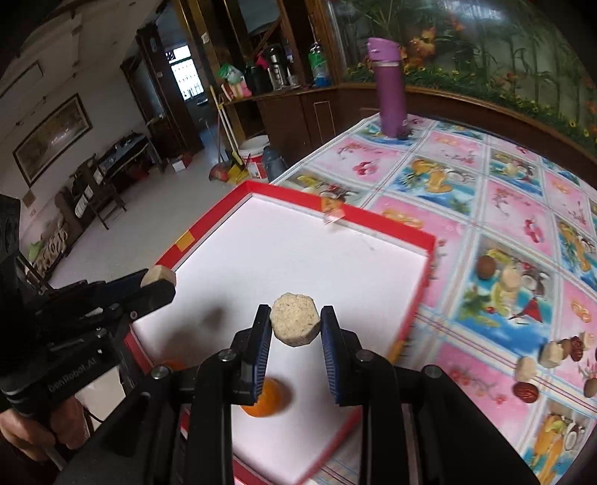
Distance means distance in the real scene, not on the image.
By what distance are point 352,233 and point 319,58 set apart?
1330 millimetres

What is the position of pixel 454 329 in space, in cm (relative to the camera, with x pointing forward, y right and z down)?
(15.4, 13.5, 6.6)

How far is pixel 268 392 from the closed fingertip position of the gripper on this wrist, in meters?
0.062

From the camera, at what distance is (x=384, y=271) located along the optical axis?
8.11 inches

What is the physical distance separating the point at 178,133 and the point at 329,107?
2.667 m

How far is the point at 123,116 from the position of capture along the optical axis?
2.915m

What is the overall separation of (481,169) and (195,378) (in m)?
0.457

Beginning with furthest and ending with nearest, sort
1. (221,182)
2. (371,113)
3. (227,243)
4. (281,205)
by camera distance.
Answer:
(221,182) → (371,113) → (281,205) → (227,243)

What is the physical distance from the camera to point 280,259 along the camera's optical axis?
0.240m

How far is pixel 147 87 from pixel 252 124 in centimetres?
292.5

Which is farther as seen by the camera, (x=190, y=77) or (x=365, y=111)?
(x=190, y=77)

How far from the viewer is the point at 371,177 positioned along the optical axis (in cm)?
32.2

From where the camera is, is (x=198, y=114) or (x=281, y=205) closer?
(x=281, y=205)

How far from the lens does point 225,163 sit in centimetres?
212.3

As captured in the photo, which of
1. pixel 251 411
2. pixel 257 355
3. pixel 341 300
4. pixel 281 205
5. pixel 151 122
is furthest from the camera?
pixel 151 122

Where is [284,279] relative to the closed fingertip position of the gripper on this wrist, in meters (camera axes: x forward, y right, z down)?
(0.093, -0.013, -0.010)

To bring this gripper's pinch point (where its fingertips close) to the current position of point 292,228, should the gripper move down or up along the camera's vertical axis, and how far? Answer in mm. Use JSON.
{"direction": "up", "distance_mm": 64}

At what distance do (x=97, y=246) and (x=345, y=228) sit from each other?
310.8 centimetres

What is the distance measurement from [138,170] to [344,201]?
4032 millimetres

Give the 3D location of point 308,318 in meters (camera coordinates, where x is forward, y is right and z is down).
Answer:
(0.105, 0.006, 0.031)

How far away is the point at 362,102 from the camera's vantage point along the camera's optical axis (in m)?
1.081

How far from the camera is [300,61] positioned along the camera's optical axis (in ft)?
3.537

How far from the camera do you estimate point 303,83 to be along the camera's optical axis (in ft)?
3.961

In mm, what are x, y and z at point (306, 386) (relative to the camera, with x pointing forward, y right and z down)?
(153, 8, 102)

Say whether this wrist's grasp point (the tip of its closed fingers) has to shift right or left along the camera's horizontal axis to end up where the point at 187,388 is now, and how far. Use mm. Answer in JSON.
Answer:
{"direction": "left", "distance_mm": 38}

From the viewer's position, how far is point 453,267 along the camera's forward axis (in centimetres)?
19.2

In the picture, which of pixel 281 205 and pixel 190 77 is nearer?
pixel 281 205
